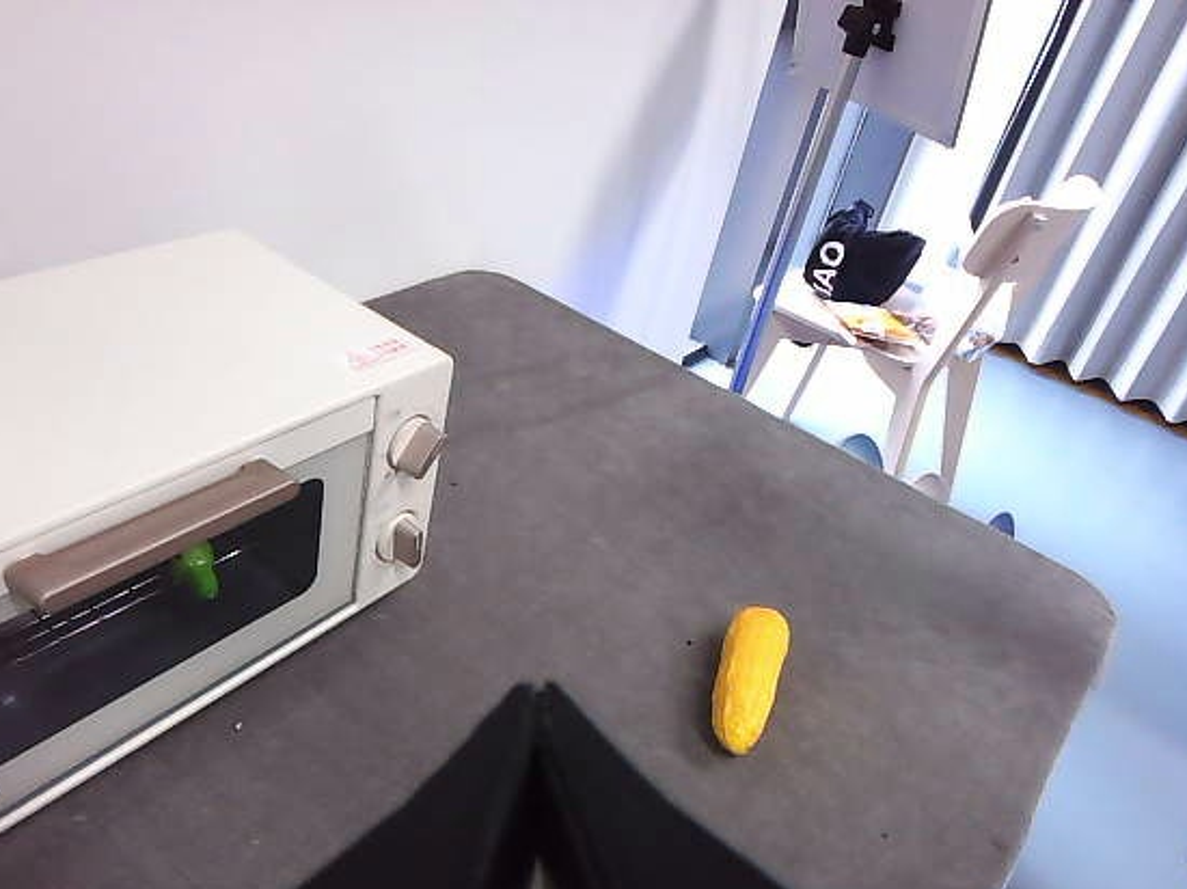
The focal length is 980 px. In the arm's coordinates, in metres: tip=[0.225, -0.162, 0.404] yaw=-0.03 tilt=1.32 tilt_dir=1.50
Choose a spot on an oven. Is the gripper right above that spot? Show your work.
Oven: at (111, 518)
Going straight down, the gripper lands: below the picture
Gap right in the picture ≈ -0.162 m
Gap up in the picture ≈ 0.274 m
Picture right, in the arm's axes = (cos(yaw), sin(yaw)) = (cos(-0.03), sin(-0.03)) = (1.000, -0.030)
Picture up, in the arm's axes = (-sin(yaw), cos(yaw)) = (0.030, 1.000)
Move = gap right × picture right + gap up × picture up = -0.162 × (1.000, -0.030) + 0.274 × (0.030, 1.000) = (-0.154, 0.279) m
Target = tip + move = (0.225, -0.162) + (-0.154, 0.279) = (0.071, 0.117) m
Distance to move = √((-0.154)² + 0.279²) = 0.319 m
Lined up (within 0.02 m)? 0.319 ≥ 0.02, so no
